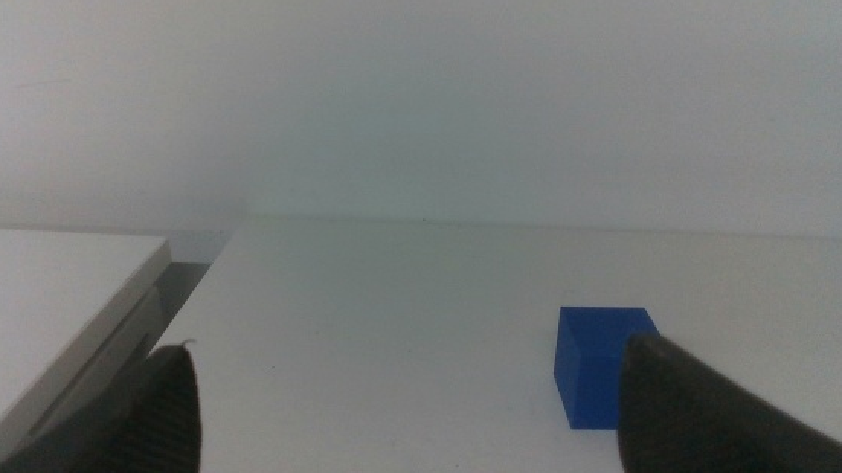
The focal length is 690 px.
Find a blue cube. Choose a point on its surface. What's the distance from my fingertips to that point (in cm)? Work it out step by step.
Where the fingertips would meet: at (408, 392), depth ≈ 11.9 cm
Blue cube: at (597, 328), depth ≈ 40.2 cm
Forward = object depth − fingertip depth = 40.2 − 11.9 = 28.3 cm
Right of the fingertips ≈ 11.9 cm
Down from the fingertips ≈ 3.6 cm
Total distance = √(forward² + right² + down²) = √(28.3² + 11.9² + 3.6²) = 30.9 cm
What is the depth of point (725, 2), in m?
0.555
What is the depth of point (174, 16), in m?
0.596
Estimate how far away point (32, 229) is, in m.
0.691
